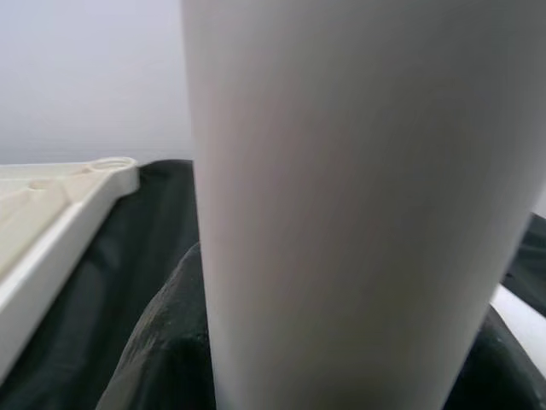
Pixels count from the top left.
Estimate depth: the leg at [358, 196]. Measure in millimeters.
~45 mm
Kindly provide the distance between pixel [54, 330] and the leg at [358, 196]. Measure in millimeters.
~329 mm
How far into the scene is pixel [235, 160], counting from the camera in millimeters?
~48 mm
